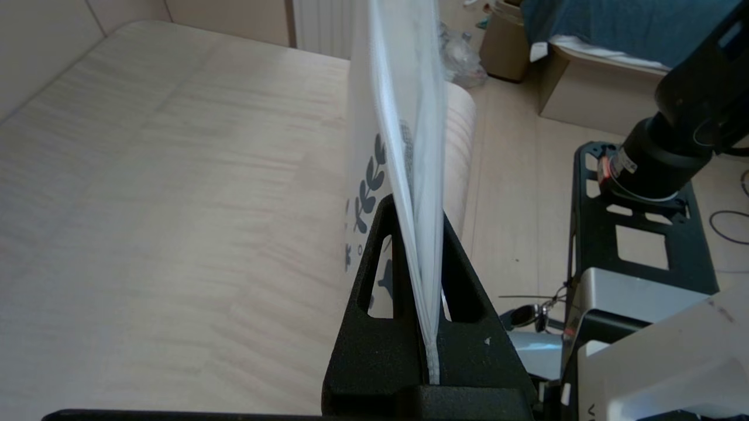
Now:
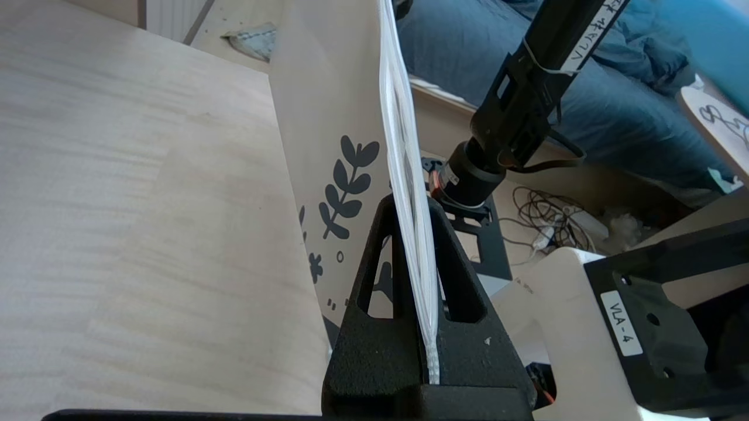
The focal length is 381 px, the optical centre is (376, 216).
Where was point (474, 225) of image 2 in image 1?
[660, 222]
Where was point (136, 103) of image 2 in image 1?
[281, 114]
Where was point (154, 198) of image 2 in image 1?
[288, 199]
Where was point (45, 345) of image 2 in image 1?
[201, 320]
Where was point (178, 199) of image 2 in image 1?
[308, 199]
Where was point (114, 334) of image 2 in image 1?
[248, 318]
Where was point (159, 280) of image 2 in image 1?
[286, 273]
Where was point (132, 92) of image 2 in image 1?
[279, 105]
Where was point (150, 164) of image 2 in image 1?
[288, 168]
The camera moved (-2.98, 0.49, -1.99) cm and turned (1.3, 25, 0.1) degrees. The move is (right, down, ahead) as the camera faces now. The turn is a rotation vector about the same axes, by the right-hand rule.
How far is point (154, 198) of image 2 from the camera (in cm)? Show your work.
In image 1: (288, 199)
Lens distortion: small
Corrected for the turn = (288, 199) rotated by (-1.3, -25, -0.1) degrees = (78, 205)
Shift in x = 78 - 154 = -76 px
Pixels from centre = 78 - 376 = -298 px
Depth = (focal length × move right - pixels from centre × move ahead) / shift = (381 × (-2.98) - (-298) × (-1.99)) / (-76) = (-1135.38 - 593.02) / (-76) = -1728.4 / (-76) = 22.7 cm
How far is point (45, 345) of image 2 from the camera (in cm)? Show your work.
In image 1: (201, 320)
Lens distortion: small
Corrected for the turn = (201, 320) rotated by (-1.3, -25, -0.1) degrees = (-76, 375)
Shift in x = -76 - 45 = -121 px
Pixels from centre = -76 - 376 = -452 px
Depth = (focal length × move right - pixels from centre × move ahead) / shift = (381 × (-2.98) - (-452) × (-1.99)) / (-121) = (-1135.38 - 899.48) / (-121) = -2034.86 / (-121) = 16.8 cm
